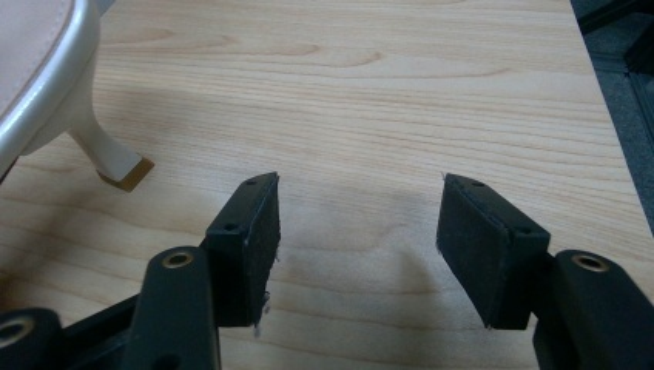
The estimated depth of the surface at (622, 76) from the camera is 102.3 centimeters.
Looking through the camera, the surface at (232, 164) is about 14.0 centimeters away.
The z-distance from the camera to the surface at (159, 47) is 18.2 centimeters.
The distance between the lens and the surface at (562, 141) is 14.6 centimeters.
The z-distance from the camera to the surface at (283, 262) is 11.8 centimeters.
